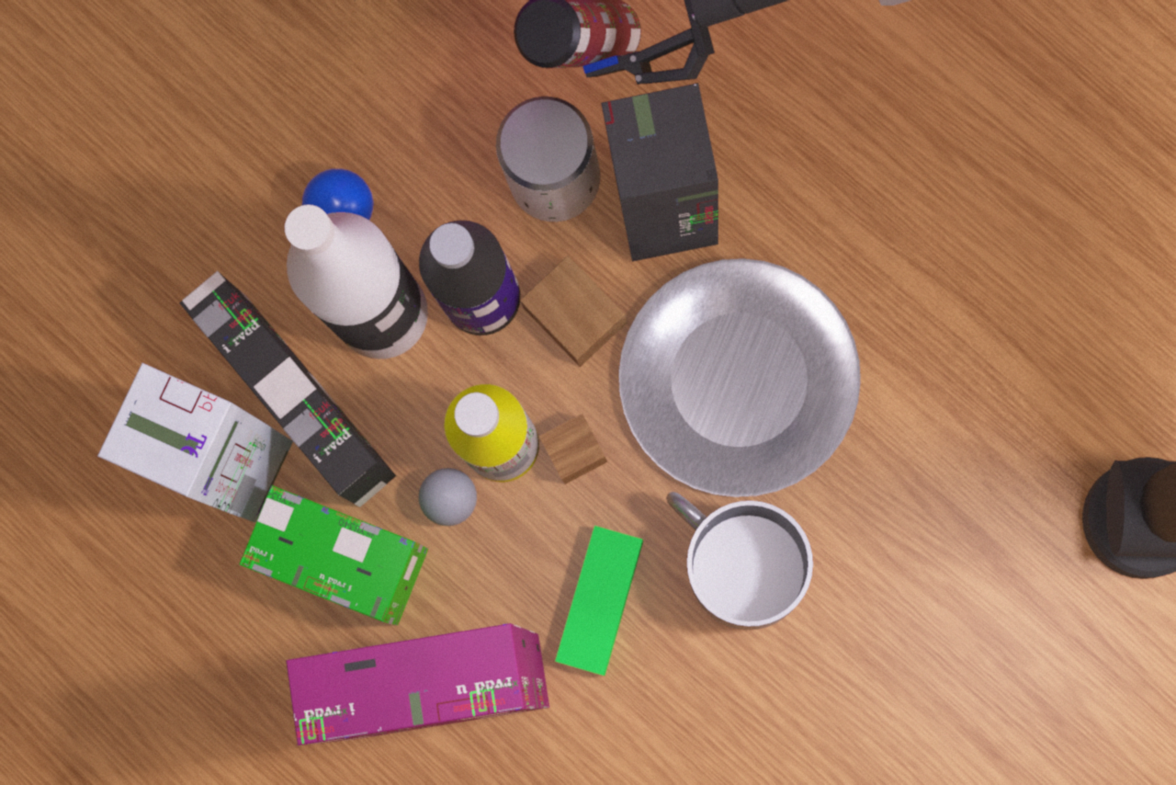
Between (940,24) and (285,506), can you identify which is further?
(940,24)

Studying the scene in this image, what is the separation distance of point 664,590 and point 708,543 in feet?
0.165

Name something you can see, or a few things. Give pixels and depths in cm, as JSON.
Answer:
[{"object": "can", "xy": [575, 31], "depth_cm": 148.3}, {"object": "bottle", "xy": [491, 433], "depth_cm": 146.9}]

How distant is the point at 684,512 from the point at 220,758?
418 millimetres

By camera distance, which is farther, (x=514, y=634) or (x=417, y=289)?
(x=417, y=289)

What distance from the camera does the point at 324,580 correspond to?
60.70 inches

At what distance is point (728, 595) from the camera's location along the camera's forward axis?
159.3cm

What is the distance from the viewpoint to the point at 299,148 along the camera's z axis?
1.673m

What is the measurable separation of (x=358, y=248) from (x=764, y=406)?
371mm

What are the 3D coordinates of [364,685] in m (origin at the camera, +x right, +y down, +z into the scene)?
(-0.151, 0.198, 1.382)

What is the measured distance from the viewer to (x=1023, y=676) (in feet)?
5.164

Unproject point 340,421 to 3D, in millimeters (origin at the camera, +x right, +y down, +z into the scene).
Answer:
(-186, 22, 1539)

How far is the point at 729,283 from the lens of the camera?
162.1 cm

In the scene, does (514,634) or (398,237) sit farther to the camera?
(398,237)

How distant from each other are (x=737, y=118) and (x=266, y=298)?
408 mm

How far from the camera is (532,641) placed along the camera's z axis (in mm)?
1534

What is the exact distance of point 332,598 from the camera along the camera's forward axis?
1.539 meters

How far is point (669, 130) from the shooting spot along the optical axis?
4.730 feet
